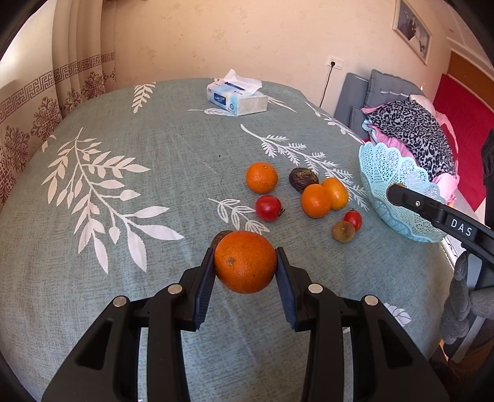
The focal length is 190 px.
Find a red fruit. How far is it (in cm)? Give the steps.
Location: (269, 208)
Opposite edges: (264, 195), (273, 221)
Size in pixels = √((273 − 264)² + (221 − 195)²) = 28 px
Real size ≈ 2.9 cm
Distance from the camera = focal length × real size / size in pixels = 190 × 2.9 / 28 = 19.7 cm
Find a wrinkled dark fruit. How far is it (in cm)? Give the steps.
Location: (303, 179)
Opposite edges: (290, 185), (313, 171)
Size in pixels = √((313 − 290)² + (185 − 171)²) = 27 px
Real size ≈ 3.6 cm
Distance from the camera = focal length × real size / size in pixels = 190 × 3.6 / 27 = 25.3 cm
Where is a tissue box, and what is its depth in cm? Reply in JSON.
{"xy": [238, 99], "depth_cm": 34.3}
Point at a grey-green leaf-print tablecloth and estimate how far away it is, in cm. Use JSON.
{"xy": [139, 155], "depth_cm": 25.5}
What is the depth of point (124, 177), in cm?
22.1
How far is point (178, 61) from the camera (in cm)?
82.1
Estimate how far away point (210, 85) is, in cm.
39.1
